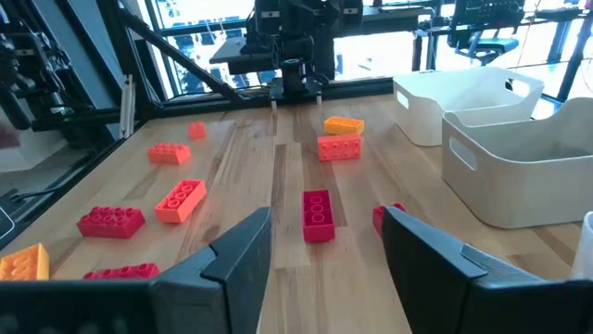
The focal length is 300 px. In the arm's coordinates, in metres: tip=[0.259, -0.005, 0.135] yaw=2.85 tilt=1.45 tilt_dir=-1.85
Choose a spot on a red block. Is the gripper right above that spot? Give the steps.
Red block: at (318, 215)
Spot straight below the gripper: below the picture
Error right in the picture ≈ -0.006 m
Error up in the picture ≈ 0.168 m
Picture right, in the arm's axes = (cos(yaw), sin(yaw)) = (cos(2.85), sin(2.85)) = (-0.958, 0.287)
Picture up, in the arm's axes = (-sin(yaw), cos(yaw)) = (-0.287, -0.958)
Move = error right × picture right + error up × picture up = -0.006 × (-0.958, 0.287) + 0.168 × (-0.287, -0.958) = (-0.042, -0.163) m
New position = tip + move = (0.259, -0.005) + (-0.042, -0.163) = (0.217, -0.168) m
Distance to move = √((-0.042)² + (-0.163)²) = 0.168 m
Lined up (within 0.02 m)? 0.168 ≥ 0.02, so no
